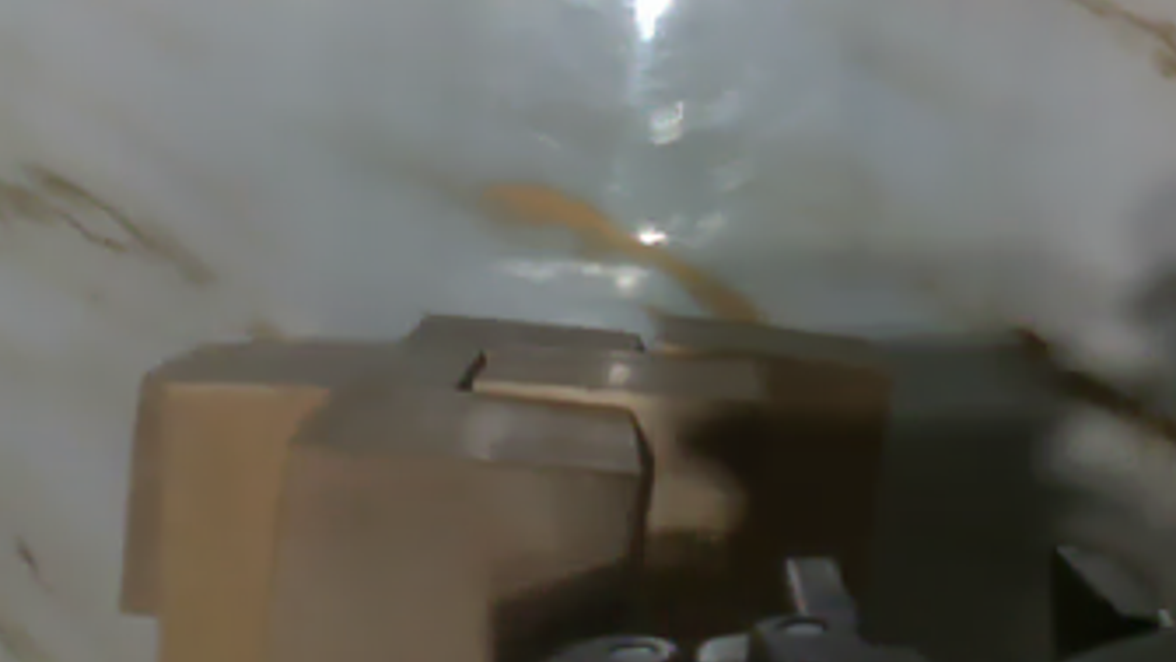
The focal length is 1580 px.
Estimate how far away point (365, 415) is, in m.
0.29
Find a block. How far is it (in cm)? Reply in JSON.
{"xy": [463, 499], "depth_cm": 26.3}
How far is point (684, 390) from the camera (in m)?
0.33
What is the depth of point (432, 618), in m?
0.26
